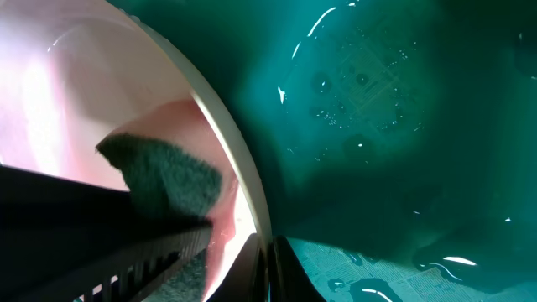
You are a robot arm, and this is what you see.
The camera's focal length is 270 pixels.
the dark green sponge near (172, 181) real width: 0.024 metres
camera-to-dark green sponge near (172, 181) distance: 0.095 metres
